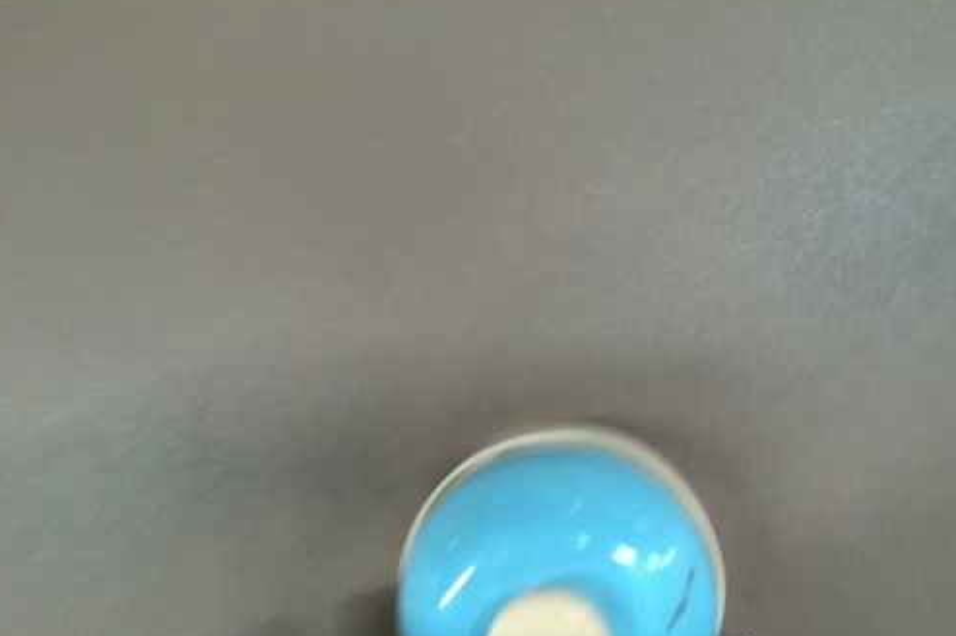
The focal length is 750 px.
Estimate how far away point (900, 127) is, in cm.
14.9
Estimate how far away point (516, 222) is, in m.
0.16
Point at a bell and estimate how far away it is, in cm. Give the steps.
Position in the image: (559, 629)
Opposite edges: (398, 600), (722, 600)
Size in pixels = 722 - 398 = 324 px
Real size ~ 5.9 cm
Depth = focal length * real size / size in pixels = 750 * 5.9 / 324 = 13.7 cm
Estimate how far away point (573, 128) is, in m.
0.15
